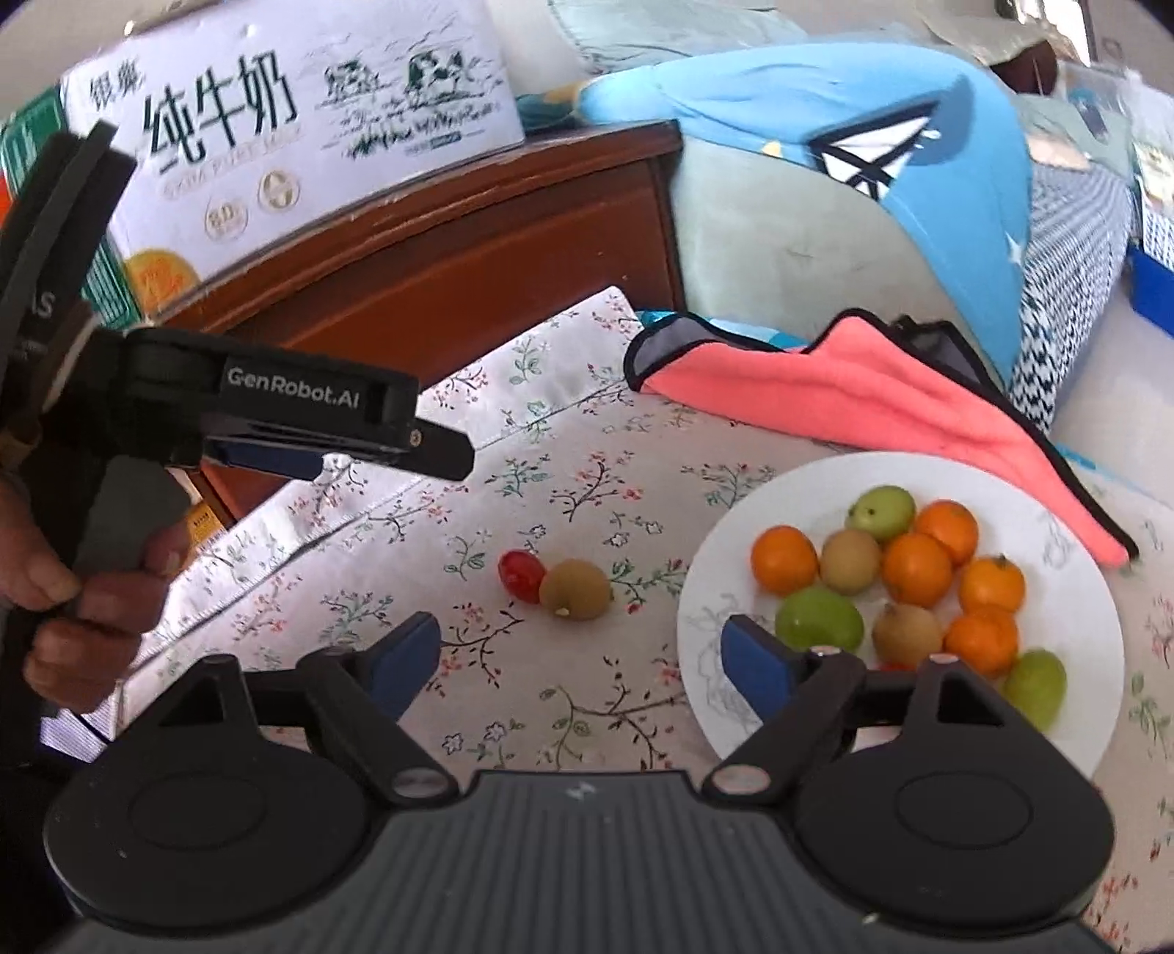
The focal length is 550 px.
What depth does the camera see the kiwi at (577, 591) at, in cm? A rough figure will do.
23 centimeters
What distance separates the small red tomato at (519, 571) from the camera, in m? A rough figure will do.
0.25 meters
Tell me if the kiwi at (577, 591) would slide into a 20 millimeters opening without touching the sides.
no
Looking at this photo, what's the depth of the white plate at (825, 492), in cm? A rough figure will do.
25 centimeters
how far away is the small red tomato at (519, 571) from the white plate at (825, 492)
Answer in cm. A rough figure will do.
15 centimeters
